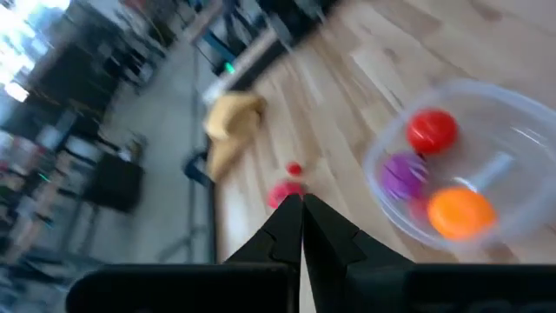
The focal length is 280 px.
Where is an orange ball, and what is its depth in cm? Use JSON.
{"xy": [462, 213], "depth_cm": 25.0}
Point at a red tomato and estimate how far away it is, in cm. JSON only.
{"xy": [433, 126], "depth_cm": 30.6}
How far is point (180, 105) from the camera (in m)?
3.982
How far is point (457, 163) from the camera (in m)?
0.318
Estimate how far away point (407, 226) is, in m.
0.324
